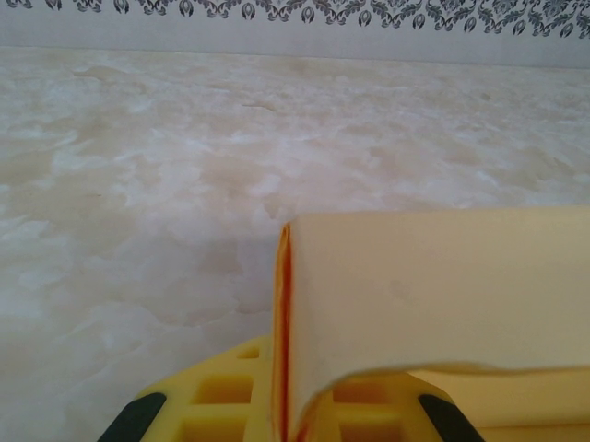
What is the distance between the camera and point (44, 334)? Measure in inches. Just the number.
6

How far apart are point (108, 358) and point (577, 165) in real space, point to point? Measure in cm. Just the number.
34

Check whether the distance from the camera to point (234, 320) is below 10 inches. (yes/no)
yes

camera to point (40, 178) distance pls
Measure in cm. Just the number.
22

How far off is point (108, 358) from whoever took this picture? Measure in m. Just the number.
0.15

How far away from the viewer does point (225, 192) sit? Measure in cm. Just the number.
22

